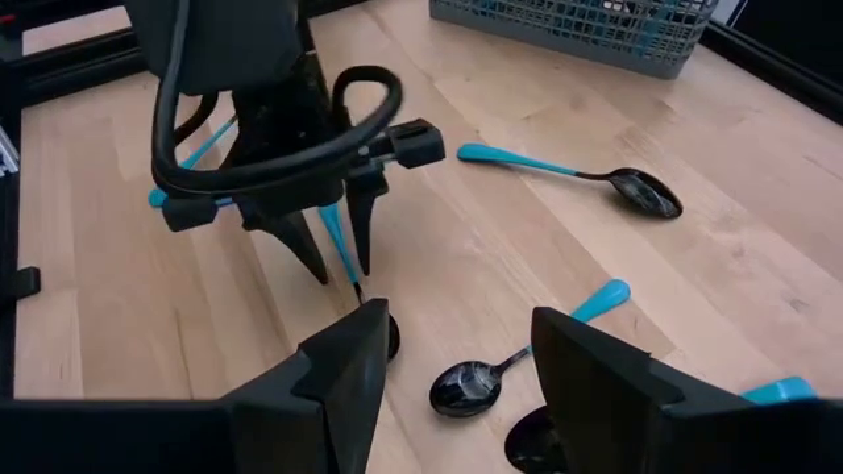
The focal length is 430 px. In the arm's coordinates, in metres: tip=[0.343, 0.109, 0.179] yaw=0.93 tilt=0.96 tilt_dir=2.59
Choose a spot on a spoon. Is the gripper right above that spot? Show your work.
Spoon: at (646, 191)
Spot straight below the gripper: (479, 438)
Offset right in the picture ~ 0.152 m
Offset up in the picture ~ 0.187 m
Picture right, in the arm's axes = (cos(yaw), sin(yaw)) = (cos(0.93), sin(0.93)) = (0.598, 0.802)
Picture up, in the arm's axes = (-sin(yaw), cos(yaw)) = (-0.802, 0.598)
Move = offset right * picture right + offset up * picture up = 0.152 * (0.598, 0.802) + 0.187 * (-0.802, 0.598) = (-0.059, 0.234) m
Target = tip + move = (0.343, 0.109) + (-0.059, 0.234) = (0.284, 0.343) m
Distance to move = sqrt((-0.059)**2 + 0.234**2) = 0.241 m
Lined up (within 0.02 m)? 0.241 >= 0.02, so no
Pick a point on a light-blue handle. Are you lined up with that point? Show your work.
Light-blue handle: at (472, 152)
Spot straight below the gripper: (479, 438)
Offset right in the picture ~ 0.011 m
Offset up in the picture ~ 0.245 m
Picture right, in the arm's axes = (cos(yaw), sin(yaw)) = (cos(0.93), sin(0.93)) = (0.598, 0.802)
Picture up, in the arm's axes = (-sin(yaw), cos(yaw)) = (-0.802, 0.598)
Move = offset right * picture right + offset up * picture up = 0.011 * (0.598, 0.802) + 0.245 * (-0.802, 0.598) = (-0.190, 0.155) m
Target = tip + move = (0.343, 0.109) + (-0.190, 0.155) = (0.153, 0.264) m
Distance to move = sqrt((-0.190)**2 + 0.155**2) = 0.245 m
Lined up (within 0.02 m)? 0.245 >= 0.02, so no
